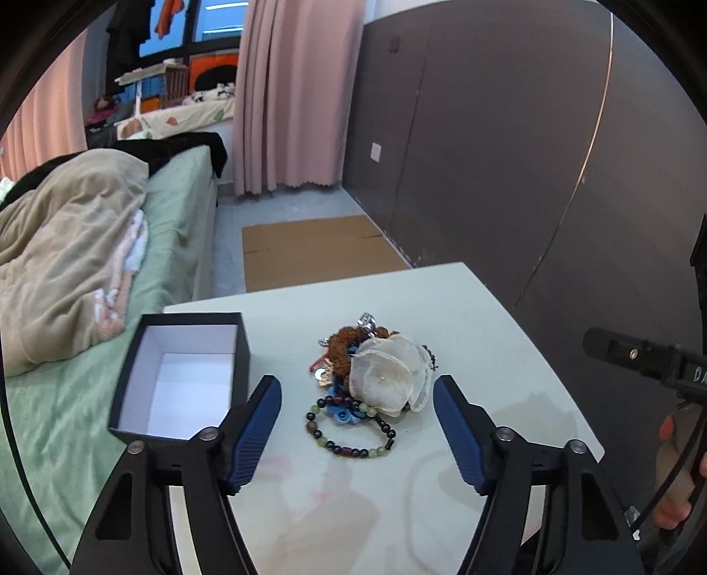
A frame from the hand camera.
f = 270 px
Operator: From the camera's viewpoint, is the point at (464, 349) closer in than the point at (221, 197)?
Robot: Yes.
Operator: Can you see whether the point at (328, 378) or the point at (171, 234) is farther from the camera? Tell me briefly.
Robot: The point at (171, 234) sits farther back.
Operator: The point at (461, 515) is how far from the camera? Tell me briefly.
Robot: About 16.3 cm.
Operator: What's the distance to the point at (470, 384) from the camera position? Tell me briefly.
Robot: Roughly 26.0 cm from the viewpoint.
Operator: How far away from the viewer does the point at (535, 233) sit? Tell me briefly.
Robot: That's 57.5 cm.
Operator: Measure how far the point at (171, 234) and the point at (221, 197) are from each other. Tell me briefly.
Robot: About 126.0 cm, straight-line.
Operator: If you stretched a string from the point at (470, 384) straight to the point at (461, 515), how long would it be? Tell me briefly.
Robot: They're about 13.6 cm apart.
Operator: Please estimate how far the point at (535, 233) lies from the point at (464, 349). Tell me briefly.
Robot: The distance is about 50.5 cm.
